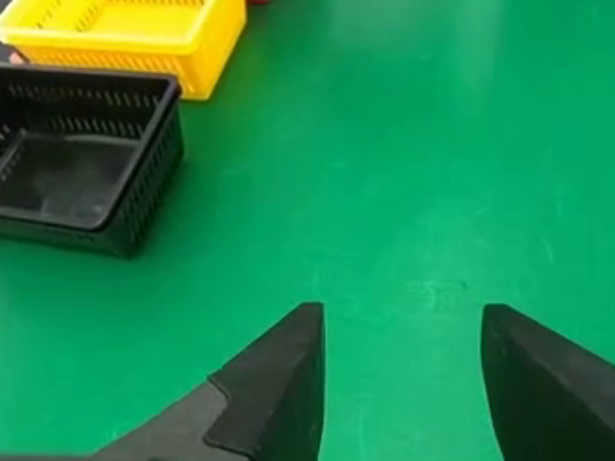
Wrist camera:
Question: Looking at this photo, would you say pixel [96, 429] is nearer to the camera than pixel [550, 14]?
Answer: yes

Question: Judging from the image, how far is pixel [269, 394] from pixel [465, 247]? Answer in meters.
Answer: 0.282 m

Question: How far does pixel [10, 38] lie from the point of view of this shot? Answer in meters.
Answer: 0.422 m

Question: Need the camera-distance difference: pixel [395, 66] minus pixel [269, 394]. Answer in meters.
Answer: 0.360 m

